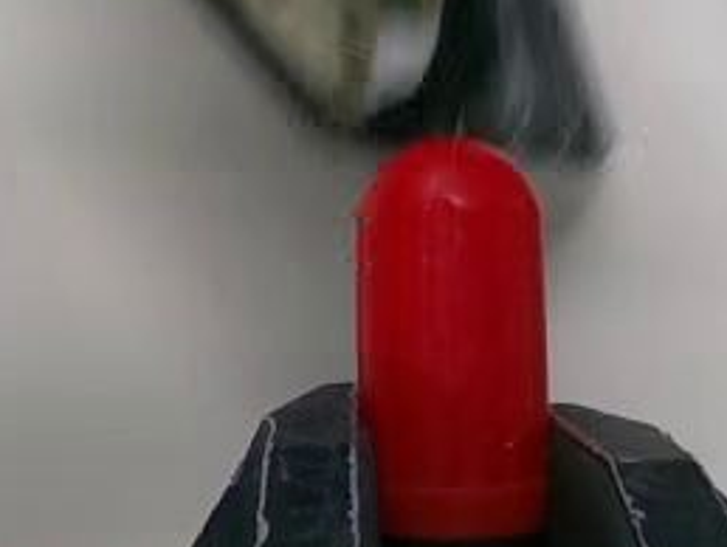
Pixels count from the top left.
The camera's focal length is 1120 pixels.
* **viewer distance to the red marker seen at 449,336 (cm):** 9
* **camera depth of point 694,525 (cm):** 7
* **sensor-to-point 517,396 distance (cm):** 9
